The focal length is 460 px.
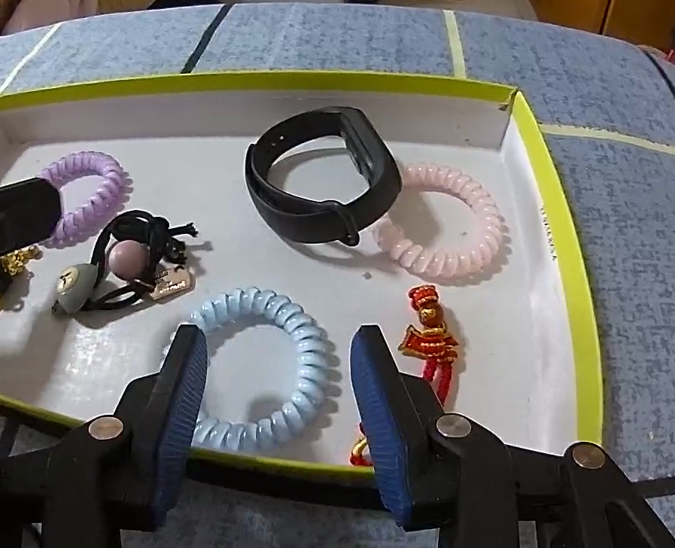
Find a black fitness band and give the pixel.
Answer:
(320, 185)

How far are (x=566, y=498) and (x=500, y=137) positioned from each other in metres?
0.163

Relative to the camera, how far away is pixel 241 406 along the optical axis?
13.8 centimetres

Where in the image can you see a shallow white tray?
(546, 175)

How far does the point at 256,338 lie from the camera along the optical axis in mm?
150

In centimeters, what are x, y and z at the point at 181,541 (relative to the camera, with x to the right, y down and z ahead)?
(-4.2, 8.0, 11.5)

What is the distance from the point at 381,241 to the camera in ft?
0.540

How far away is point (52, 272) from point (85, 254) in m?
0.017

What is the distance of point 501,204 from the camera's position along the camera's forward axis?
0.593 feet

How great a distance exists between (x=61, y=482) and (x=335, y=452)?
0.085m

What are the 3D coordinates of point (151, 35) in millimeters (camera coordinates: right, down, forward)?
(-123, -161, 265)

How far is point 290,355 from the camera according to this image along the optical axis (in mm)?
147

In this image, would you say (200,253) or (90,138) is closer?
(200,253)

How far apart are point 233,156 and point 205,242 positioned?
0.155 ft

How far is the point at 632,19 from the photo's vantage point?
2.325ft

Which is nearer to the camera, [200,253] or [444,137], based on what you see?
[200,253]

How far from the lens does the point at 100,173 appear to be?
0.627 feet

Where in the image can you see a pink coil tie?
(445,230)

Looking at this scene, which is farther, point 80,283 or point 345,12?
point 345,12

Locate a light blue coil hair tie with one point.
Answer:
(272, 358)

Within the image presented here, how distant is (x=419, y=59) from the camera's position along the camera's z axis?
0.234 m
